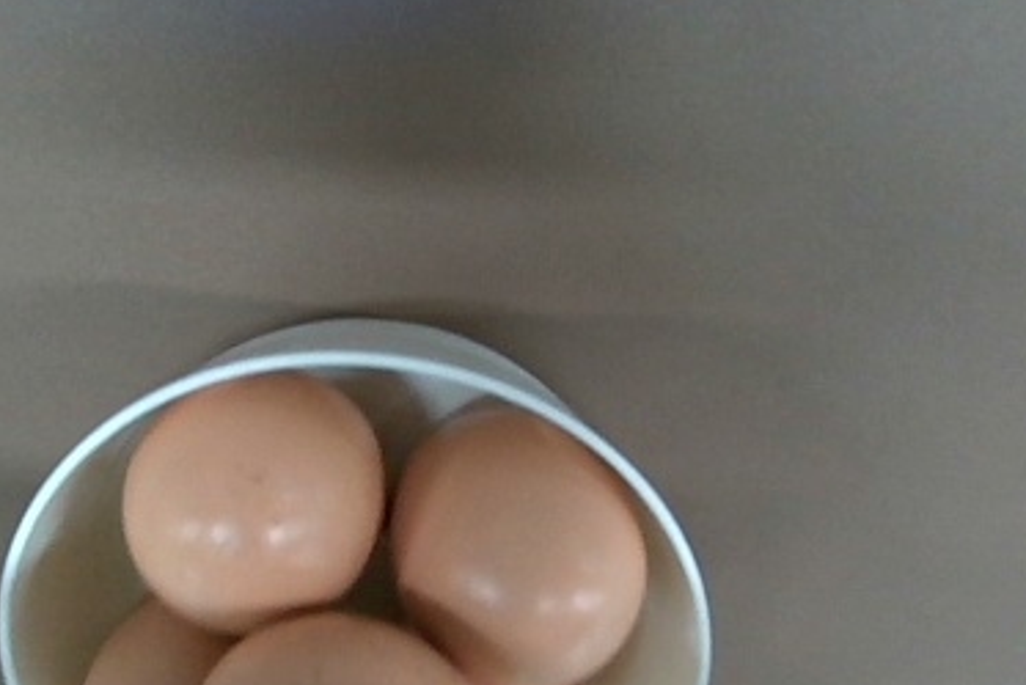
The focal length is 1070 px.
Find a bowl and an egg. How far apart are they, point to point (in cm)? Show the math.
Bowl: pixel (72, 584), depth ≈ 19.2 cm
Egg: pixel (254, 482), depth ≈ 16.0 cm
Difference in the image plane ≈ 4.2 cm
Depth difference = 19.2 − 16.0 = 3.2 cm
Distance = √(difference in the image plane² + depth difference²) = √(4.2² + 3.2²) = 5.3 cm
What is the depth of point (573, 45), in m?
0.174
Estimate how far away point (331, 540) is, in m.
0.166
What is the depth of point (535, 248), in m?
0.190
